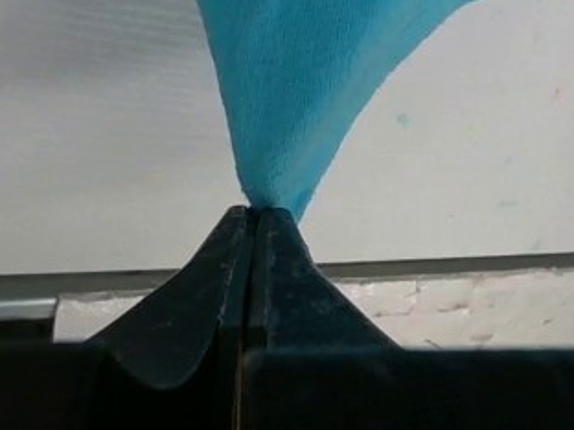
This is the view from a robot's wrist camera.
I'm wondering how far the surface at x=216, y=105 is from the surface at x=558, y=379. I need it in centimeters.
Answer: 19.2 centimeters
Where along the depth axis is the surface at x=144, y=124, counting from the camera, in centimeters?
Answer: 21.2 centimeters
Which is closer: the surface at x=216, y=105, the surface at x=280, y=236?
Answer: the surface at x=280, y=236
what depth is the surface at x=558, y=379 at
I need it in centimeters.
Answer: 3.3 centimeters
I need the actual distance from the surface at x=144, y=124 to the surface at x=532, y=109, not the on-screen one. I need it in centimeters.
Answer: 15.5 centimeters
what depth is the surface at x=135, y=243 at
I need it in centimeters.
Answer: 24.7 centimeters
